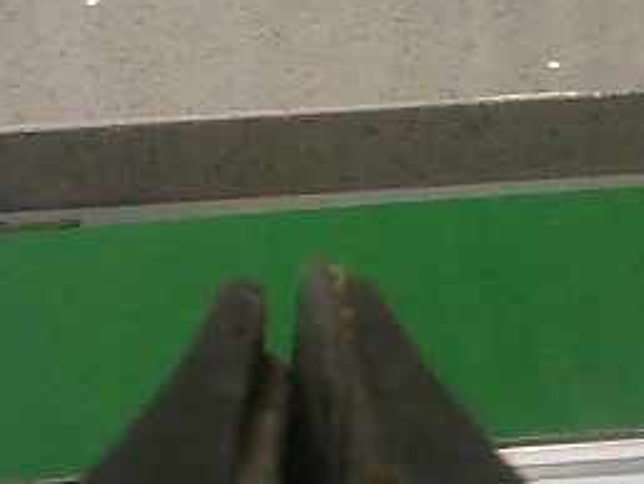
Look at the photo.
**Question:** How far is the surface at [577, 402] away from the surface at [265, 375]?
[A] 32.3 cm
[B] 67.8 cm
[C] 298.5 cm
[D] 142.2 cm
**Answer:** [A]

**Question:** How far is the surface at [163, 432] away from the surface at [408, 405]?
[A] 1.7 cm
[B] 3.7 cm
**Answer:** [A]

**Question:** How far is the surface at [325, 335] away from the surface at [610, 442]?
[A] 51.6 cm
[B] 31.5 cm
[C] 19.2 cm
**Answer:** [B]

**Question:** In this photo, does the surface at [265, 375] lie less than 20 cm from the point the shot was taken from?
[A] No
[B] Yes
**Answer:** [B]

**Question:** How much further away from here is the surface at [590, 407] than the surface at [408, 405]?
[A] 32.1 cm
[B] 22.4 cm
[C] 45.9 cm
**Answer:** [A]

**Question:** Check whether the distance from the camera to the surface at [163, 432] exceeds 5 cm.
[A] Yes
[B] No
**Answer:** [A]

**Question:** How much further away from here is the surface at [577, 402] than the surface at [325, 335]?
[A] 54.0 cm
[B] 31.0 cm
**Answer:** [B]

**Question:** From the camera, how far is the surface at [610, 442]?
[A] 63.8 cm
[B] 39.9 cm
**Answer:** [B]

